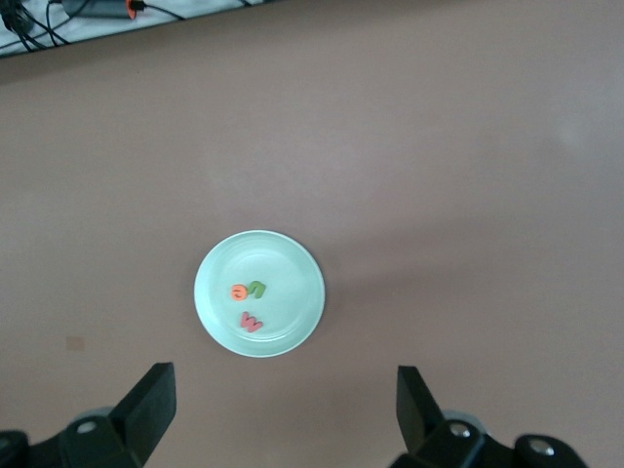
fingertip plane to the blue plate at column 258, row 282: 43 cm
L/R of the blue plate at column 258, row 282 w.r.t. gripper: left
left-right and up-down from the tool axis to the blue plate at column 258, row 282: left by 7 cm and down by 6 cm
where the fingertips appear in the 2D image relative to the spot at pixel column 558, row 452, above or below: above
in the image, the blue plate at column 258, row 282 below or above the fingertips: above
